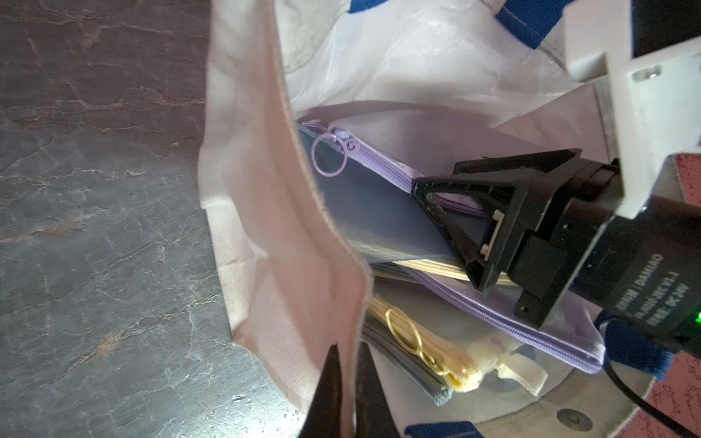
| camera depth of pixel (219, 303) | 24.8 cm |
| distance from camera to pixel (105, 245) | 21.7 cm |
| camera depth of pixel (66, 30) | 22.2 cm |
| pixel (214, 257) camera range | 25.1 cm |
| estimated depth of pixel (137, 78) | 24.1 cm |
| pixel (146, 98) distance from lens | 24.2 cm |
